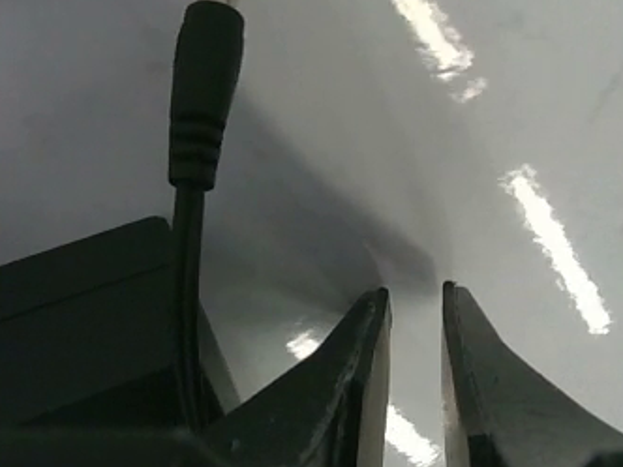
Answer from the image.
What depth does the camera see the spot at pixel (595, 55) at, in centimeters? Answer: 13.4
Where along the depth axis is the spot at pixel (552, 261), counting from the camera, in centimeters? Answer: 16.0
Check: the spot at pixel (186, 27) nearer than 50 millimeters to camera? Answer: no
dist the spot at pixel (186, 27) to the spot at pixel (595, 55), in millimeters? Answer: 77
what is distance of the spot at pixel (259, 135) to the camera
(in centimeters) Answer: 12.5
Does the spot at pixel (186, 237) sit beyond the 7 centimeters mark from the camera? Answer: yes
